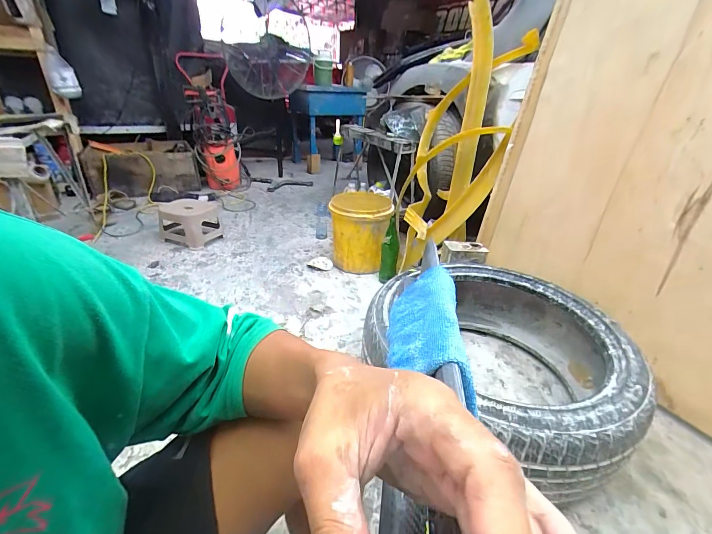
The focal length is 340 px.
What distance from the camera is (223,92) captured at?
8.027 ft

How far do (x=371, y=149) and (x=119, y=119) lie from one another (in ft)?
5.839

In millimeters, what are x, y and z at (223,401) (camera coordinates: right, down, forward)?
(-126, 128, 327)

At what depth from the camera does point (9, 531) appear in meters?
0.211

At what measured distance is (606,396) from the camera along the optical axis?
2.245 ft

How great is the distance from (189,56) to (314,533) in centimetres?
278.0

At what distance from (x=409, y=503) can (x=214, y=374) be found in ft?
0.668

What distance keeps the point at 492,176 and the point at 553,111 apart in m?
0.279

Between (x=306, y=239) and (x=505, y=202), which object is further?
(x=306, y=239)

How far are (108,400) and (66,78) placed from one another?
7.819 feet

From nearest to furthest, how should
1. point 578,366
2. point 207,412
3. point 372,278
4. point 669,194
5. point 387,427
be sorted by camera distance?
point 387,427 → point 207,412 → point 669,194 → point 578,366 → point 372,278

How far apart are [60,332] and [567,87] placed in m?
1.323

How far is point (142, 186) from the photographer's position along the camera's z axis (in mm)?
2168

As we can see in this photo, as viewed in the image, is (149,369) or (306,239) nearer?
(149,369)

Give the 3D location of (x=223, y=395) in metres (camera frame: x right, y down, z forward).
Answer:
(-0.126, 0.122, 0.326)

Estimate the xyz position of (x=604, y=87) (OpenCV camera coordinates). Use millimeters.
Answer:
(727, -525, 1003)

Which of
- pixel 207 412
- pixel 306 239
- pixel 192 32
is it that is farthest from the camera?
pixel 192 32

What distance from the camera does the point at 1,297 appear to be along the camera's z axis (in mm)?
181

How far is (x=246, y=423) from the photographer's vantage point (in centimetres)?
35.2

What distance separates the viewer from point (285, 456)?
352 mm

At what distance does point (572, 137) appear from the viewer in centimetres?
111.7

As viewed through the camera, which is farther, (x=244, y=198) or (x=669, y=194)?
(x=244, y=198)

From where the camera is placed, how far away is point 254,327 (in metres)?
0.346
